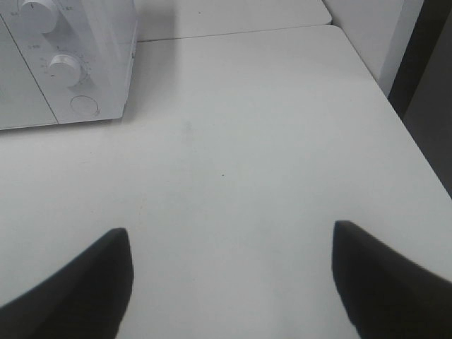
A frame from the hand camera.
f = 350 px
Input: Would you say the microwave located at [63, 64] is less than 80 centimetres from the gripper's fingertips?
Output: yes
